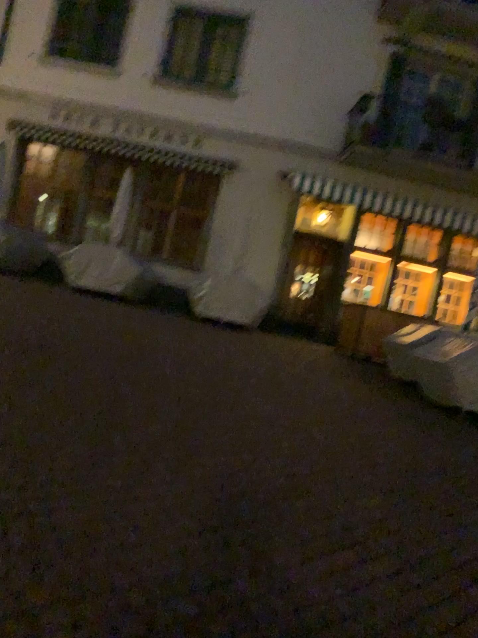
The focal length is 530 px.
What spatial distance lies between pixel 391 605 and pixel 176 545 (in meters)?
0.92

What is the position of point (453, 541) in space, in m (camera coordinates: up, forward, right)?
(-1.21, 2.81, 1.14)

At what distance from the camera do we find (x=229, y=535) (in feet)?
7.97

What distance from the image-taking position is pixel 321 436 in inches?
155

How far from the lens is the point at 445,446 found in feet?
14.2

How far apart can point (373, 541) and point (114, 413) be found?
1735 millimetres

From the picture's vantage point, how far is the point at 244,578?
83.0 inches

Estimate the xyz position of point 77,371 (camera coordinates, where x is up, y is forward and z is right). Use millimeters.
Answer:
(-435, 3896, -1184)

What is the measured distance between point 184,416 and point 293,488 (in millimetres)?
1037

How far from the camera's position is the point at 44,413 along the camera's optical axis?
3162 mm

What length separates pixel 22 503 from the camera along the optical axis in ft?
7.43

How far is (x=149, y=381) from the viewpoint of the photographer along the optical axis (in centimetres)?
417

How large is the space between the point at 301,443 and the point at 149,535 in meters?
1.70

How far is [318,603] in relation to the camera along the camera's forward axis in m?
2.10

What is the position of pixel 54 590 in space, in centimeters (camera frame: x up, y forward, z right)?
(-96, 183, -63)

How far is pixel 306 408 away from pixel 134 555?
102 inches

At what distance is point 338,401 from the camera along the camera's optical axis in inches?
193
